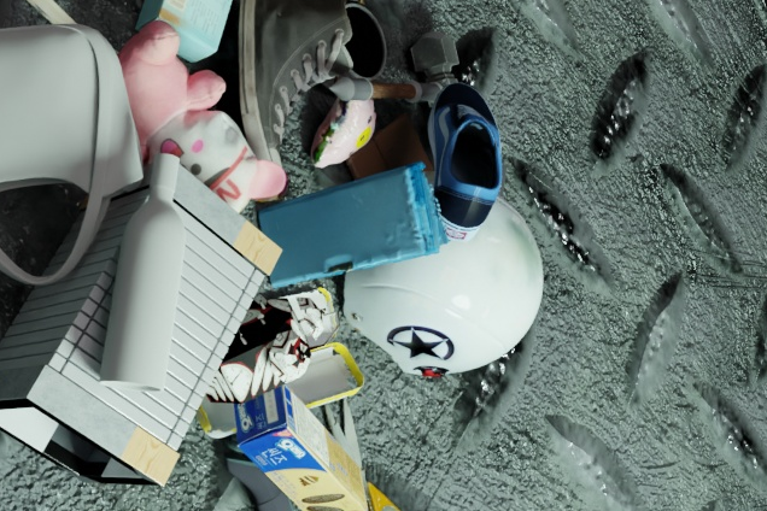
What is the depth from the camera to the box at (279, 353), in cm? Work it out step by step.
Opposite edges: (197, 423), (359, 370)
True size across the view ≈ 17.9 cm
Apparent size = sqrt((359 - 197)^2 + (423 - 370)^2) = 170 px
Focal length ≈ 1110 px
Distance from the camera = focal length * true size / apparent size = 1110 * 17.9 / 170 = 116.9 cm
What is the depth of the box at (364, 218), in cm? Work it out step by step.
Opposite edges: (269, 275), (444, 226)
True size across the view ≈ 18.5 cm
Apparent size = sqrt((444 - 269)^2 + (275 - 226)^2) = 182 px
Distance from the camera = focal length * true size / apparent size = 1110 * 18.5 / 182 = 112.8 cm
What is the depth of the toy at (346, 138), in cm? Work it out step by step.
Opposite edges: (365, 100), (322, 168)
True size across the view ≈ 9.2 cm
Apparent size = sqrt((365 - 322)^2 + (168 - 100)^2) = 80 px
Distance from the camera = focal length * true size / apparent size = 1110 * 9.2 / 80 = 127.7 cm
